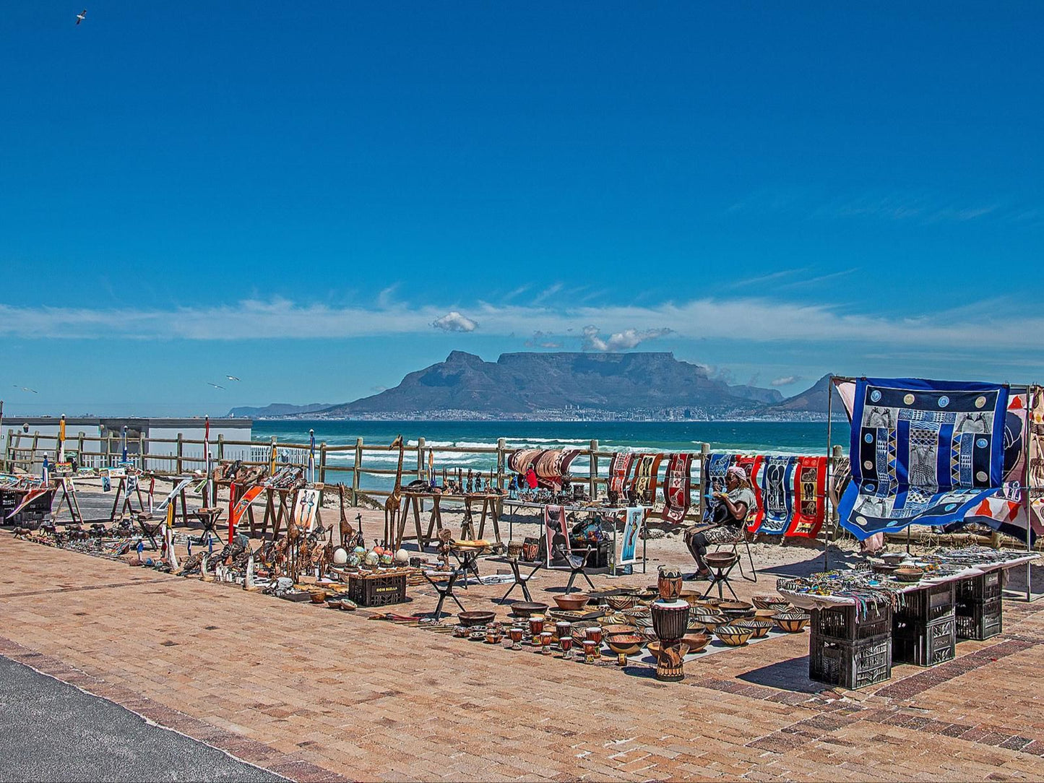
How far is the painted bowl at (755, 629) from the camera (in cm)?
764.1
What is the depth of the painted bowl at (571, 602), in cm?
854.7
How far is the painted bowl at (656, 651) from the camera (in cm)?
653.5
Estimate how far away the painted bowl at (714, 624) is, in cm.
793.0
